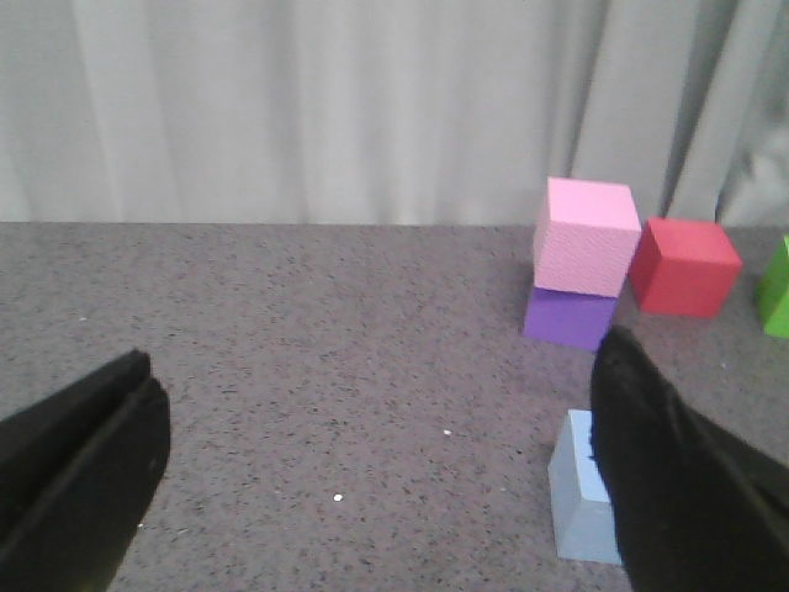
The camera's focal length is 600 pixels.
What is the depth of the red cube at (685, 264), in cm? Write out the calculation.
Physical size ≈ 8.0 cm
Endpoints: (681, 313), (689, 221)
Size in the image = √((689 − 681)² + (313 − 221)²) = 92 px
Depth = focal length × physical size / size in the image = 600 × 8.0 / 92 = 52.2 cm
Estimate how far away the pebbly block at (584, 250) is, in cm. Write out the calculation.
Physical size ≈ 8.5 cm
Endpoints: (580, 293), (593, 181)
Size in the image = √((593 − 580)² + (293 − 181)²) = 113 px
Depth = focal length × physical size / size in the image = 600 × 8.5 / 113 = 45.1 cm
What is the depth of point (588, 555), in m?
0.344
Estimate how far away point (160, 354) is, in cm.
46.1
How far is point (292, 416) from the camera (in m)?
0.419
